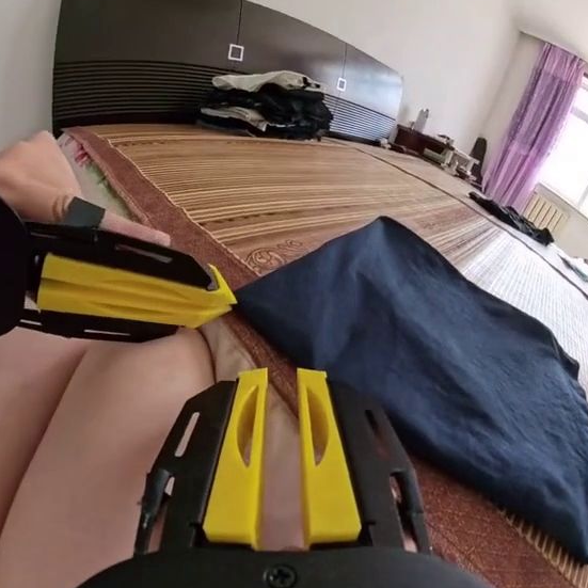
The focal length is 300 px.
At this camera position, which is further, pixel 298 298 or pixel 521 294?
pixel 521 294

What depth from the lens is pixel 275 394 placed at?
0.720 feet

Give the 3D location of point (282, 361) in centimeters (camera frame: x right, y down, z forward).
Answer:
(-1.0, 5.4, 24.0)

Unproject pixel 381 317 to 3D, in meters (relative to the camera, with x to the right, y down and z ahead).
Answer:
(0.090, 0.023, 0.302)

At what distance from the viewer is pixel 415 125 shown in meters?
2.327

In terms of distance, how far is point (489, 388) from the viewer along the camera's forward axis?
0.261 meters

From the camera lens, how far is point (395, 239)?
18.68 inches

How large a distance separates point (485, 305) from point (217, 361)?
0.384 metres

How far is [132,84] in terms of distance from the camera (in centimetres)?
92.6

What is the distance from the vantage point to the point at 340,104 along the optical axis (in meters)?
1.686

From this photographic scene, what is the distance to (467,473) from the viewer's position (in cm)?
18.6

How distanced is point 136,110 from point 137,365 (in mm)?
1230

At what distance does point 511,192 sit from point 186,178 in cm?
417.3

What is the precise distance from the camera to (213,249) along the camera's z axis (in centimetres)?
33.5

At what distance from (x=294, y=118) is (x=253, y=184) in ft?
1.956

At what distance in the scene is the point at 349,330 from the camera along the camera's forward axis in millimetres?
272

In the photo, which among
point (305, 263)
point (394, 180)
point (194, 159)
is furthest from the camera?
point (394, 180)

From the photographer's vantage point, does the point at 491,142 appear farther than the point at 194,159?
Yes

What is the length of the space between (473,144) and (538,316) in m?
4.121

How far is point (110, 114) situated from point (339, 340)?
49.12 inches

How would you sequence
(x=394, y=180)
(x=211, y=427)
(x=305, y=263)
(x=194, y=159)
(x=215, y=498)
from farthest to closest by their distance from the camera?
(x=394, y=180) > (x=194, y=159) > (x=305, y=263) > (x=211, y=427) > (x=215, y=498)

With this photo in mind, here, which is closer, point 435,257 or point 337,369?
point 337,369

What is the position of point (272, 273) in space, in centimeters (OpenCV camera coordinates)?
(-2.2, -2.1, 30.5)
